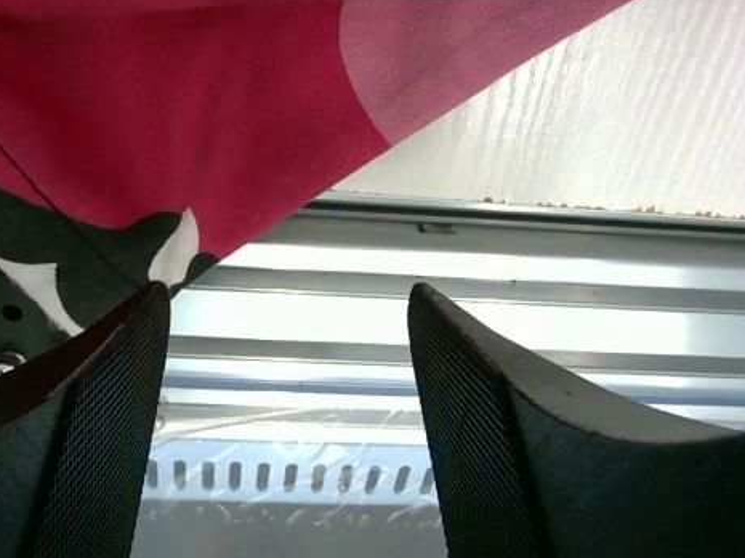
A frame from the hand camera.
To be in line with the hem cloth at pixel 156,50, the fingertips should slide 0.03 m left.
